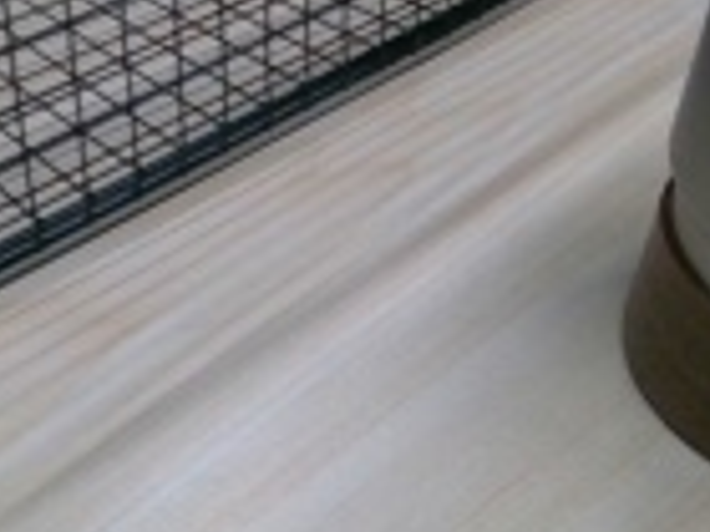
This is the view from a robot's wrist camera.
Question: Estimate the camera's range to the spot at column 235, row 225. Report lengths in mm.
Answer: Around 249 mm.

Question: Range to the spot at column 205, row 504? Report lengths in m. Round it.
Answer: Close to 0.19 m.

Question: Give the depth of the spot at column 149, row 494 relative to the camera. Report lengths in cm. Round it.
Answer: It's 19 cm away.

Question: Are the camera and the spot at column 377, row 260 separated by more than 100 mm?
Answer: yes

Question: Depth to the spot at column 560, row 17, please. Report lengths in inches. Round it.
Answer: Close to 13 in.

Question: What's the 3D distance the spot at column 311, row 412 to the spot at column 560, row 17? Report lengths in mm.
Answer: approx 169 mm

